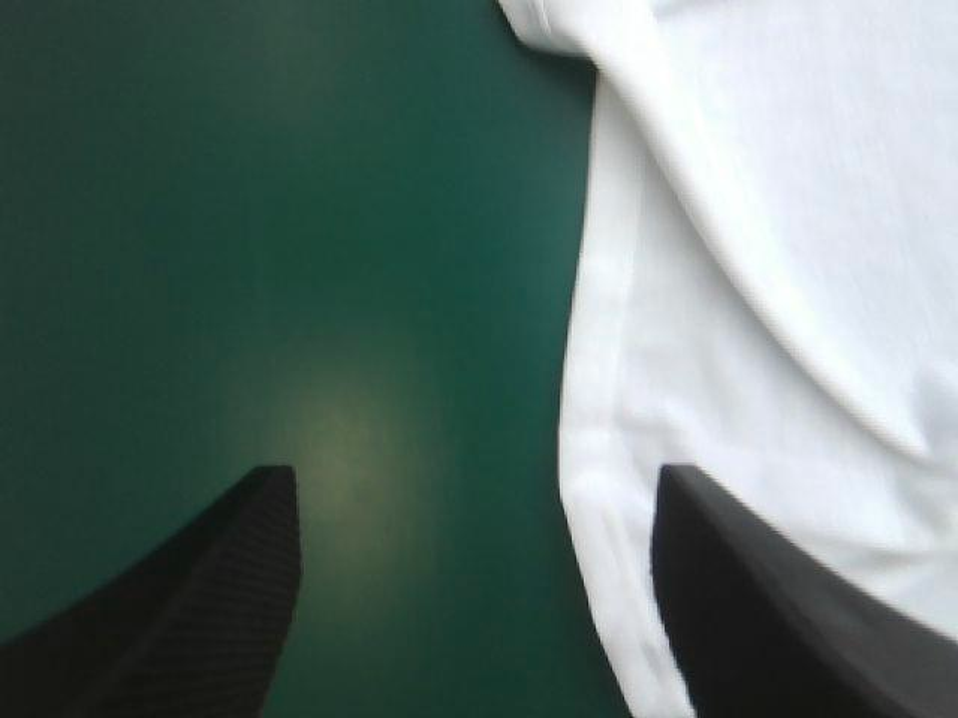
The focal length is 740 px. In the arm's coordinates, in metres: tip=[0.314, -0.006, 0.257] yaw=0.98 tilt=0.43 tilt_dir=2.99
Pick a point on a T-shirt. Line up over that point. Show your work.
T-shirt: at (764, 329)
Where the gripper would land: (563, 408)
Offset right in the picture: about 0.077 m
Offset up in the picture: about 0.030 m
Picture right, in the arm's axes = (cos(yaw), sin(yaw)) = (cos(0.98), sin(0.98)) = (0.557, 0.830)
Picture up, in the arm's axes = (-sin(yaw), cos(yaw)) = (-0.830, 0.557)
Move = offset right * picture right + offset up * picture up = 0.077 * (0.557, 0.830) + 0.030 * (-0.830, 0.557) = (0.018, 0.081) m
Goal = tip + move = (0.314, -0.006) + (0.018, 0.081) = (0.332, 0.075) m
Distance to move = sqrt(0.018^2 + 0.081^2) = 0.083 m
Already lined up (within 0.02 m)? 0.083 >= 0.02, so no
